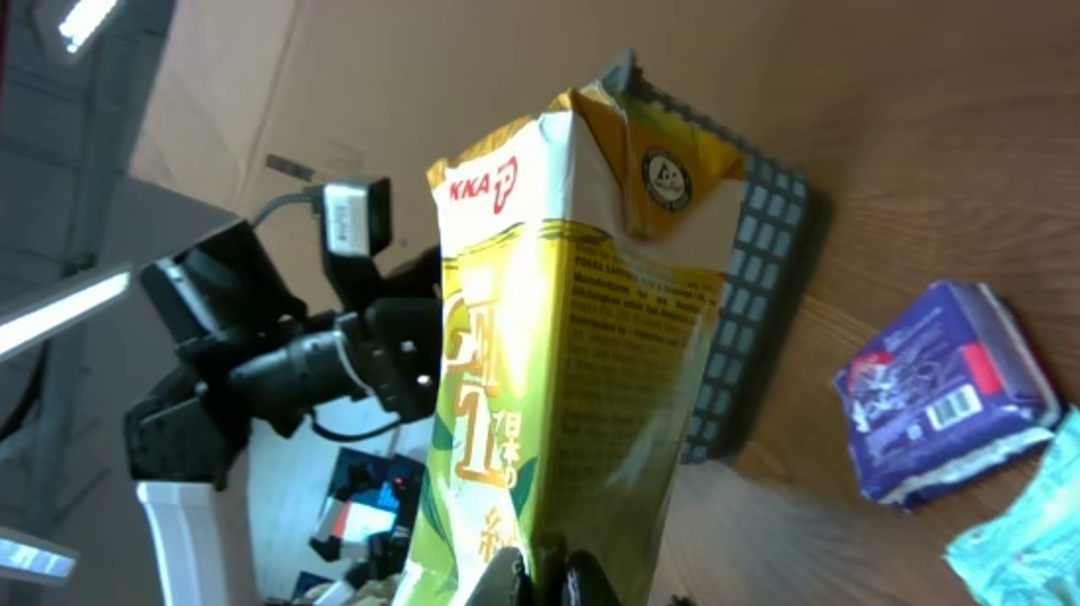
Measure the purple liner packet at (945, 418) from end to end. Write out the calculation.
Real size ~ 12.0 cm
Edges: (895, 323), (976, 477)
Size in the image = sqrt((976 - 895)**2 + (477 - 323)**2) = 174 px
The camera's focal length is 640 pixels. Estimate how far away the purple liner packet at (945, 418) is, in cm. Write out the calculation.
Depth = focal length * real size / size in the image = 640 * 12.0 / 174 = 44.1 cm
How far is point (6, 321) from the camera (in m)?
2.050
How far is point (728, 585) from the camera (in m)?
0.667
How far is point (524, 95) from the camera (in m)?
0.898
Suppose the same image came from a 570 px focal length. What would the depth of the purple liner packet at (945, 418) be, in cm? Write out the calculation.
Depth = focal length * real size / size in the image = 570 * 12.0 / 174 = 39.3 cm
